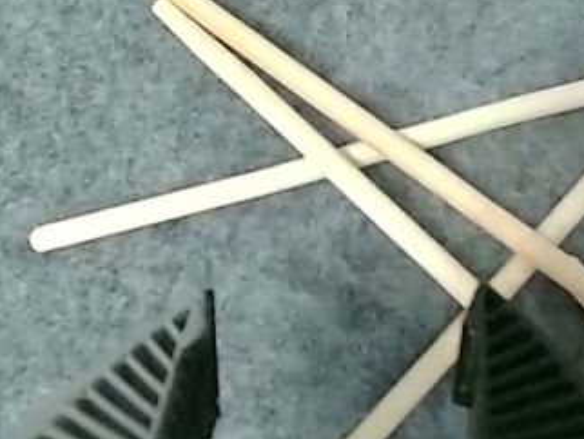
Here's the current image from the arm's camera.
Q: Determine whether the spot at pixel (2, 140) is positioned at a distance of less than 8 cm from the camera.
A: nope
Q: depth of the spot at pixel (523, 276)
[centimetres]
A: 15.5 cm
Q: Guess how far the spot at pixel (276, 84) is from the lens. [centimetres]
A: 17.0 cm
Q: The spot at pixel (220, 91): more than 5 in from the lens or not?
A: yep
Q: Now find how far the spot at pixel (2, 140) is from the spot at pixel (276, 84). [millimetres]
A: 59 mm
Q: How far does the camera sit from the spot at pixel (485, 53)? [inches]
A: 6.7 in
